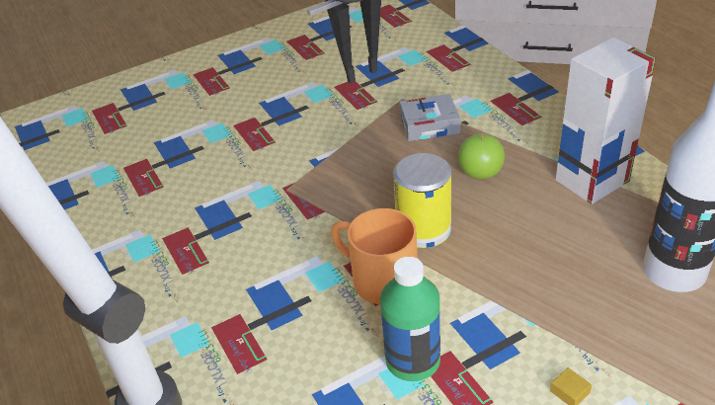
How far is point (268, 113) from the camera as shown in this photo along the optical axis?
1301mm

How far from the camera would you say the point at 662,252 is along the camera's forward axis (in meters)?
0.927

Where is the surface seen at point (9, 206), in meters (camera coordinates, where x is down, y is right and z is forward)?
(0.004, -0.277, 0.612)

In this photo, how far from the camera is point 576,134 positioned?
1.038 meters

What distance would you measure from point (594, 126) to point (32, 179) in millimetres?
690

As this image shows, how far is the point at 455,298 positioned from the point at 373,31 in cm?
35.1

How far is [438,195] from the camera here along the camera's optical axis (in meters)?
0.975

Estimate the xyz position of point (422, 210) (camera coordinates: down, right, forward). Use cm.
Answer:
(1.1, 8.2, 98.6)

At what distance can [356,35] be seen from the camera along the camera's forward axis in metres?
1.467

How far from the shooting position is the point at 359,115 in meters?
1.276

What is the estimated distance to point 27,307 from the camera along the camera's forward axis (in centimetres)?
197.1

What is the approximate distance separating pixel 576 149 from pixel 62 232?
682mm

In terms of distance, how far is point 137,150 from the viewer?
1.251m

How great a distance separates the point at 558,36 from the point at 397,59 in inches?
51.39

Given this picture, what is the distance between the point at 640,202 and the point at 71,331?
141.2 centimetres

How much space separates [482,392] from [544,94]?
59.2 centimetres

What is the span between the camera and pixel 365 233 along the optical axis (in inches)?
39.04

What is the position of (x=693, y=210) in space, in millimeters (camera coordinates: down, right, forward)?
(9, 372, 864)
